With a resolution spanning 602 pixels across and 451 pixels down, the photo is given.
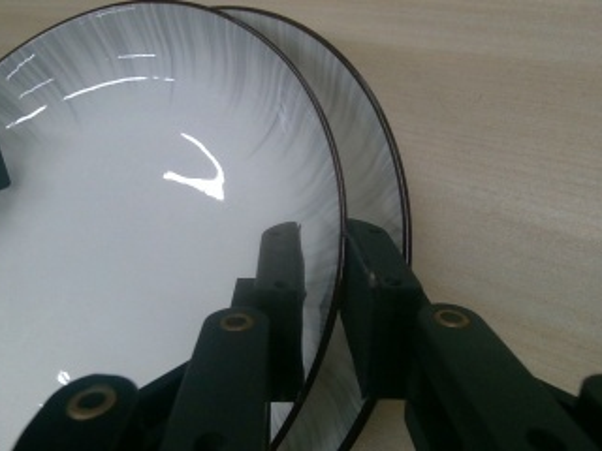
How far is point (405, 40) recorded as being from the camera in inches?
6.34

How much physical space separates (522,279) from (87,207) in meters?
0.17

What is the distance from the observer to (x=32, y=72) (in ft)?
0.56

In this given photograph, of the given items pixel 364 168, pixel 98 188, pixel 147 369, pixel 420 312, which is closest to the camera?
pixel 420 312

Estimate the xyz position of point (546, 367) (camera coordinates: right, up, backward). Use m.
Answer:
(0.070, -0.041, -0.119)

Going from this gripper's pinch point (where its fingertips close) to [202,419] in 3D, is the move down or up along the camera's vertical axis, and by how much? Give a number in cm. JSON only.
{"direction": "down", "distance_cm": 1.6}

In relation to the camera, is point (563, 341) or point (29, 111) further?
point (29, 111)

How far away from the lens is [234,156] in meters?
0.16

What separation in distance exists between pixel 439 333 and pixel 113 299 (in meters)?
0.15

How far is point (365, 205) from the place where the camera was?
128mm

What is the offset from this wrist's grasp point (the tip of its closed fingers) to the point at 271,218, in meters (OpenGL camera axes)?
(-0.014, 0.009, -0.032)

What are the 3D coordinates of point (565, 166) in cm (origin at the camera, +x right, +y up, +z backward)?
(8.2, 1.8, -13.0)

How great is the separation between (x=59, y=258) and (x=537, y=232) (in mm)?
189

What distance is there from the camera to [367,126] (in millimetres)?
135

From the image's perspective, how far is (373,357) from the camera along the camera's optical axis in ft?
0.25

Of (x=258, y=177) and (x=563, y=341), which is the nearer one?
(x=563, y=341)

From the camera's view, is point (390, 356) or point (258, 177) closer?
point (390, 356)

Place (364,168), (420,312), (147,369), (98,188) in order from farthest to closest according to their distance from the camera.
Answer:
(98,188), (147,369), (364,168), (420,312)

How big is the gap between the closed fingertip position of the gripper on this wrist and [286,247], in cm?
2.2

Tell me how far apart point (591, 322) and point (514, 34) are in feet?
0.32

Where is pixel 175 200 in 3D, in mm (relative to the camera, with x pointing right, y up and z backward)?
(-53, 11, -170)

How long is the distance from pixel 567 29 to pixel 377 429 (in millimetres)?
145

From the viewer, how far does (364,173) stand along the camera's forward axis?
133 millimetres

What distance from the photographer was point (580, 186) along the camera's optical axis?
12.7 cm

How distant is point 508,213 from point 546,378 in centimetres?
5.0

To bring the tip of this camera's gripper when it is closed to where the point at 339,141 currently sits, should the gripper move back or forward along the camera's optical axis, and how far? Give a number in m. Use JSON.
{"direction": "forward", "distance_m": 0.032}

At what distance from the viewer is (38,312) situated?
0.583ft
